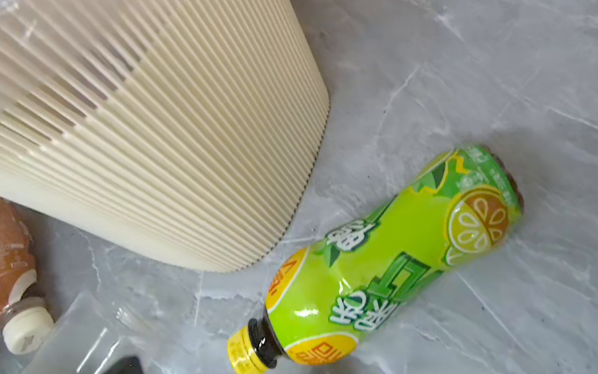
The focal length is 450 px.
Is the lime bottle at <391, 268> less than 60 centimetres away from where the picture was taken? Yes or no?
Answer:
yes
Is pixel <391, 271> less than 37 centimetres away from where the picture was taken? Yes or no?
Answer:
yes
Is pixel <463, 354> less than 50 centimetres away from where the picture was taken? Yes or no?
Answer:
yes
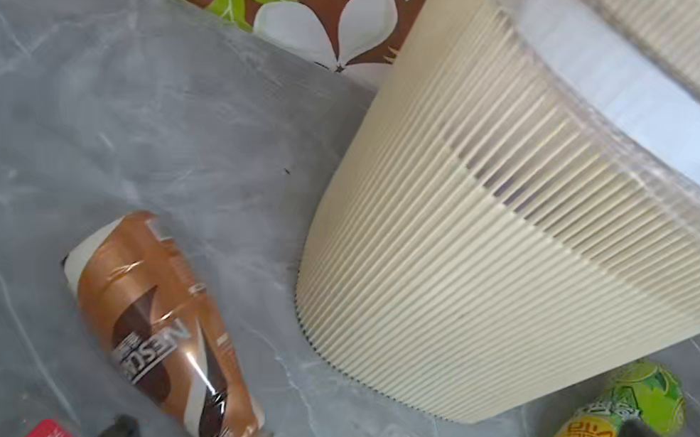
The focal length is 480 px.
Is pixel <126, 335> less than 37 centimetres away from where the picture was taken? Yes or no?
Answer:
yes
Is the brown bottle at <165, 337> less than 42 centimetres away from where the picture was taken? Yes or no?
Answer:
yes
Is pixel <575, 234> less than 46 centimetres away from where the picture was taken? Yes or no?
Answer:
yes
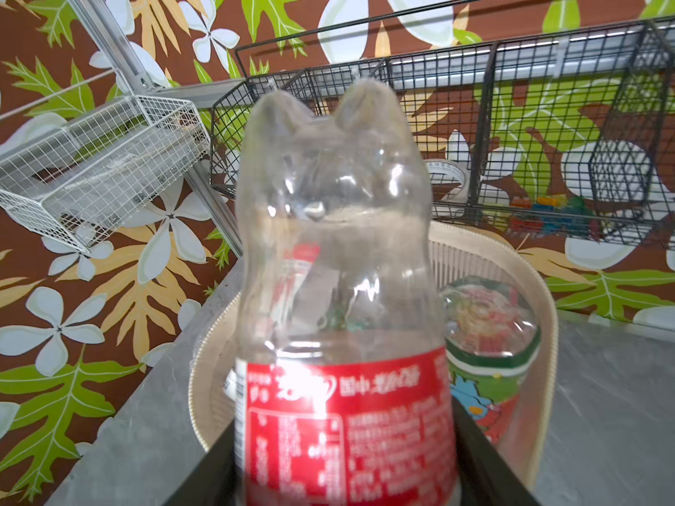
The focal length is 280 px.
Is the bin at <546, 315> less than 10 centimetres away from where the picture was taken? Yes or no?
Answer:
no
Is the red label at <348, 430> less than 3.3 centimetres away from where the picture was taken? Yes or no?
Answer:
no
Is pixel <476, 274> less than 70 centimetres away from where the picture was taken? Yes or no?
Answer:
yes
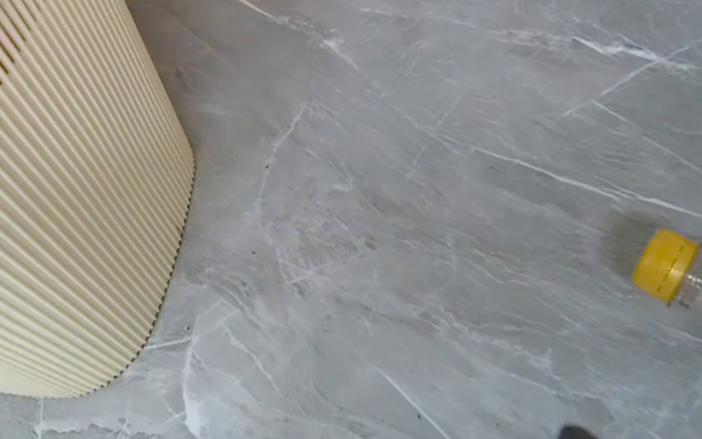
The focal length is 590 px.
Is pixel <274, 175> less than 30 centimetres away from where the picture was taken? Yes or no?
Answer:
no
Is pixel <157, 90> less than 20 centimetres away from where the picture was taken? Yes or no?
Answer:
no
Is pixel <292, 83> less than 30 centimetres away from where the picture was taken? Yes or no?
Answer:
no
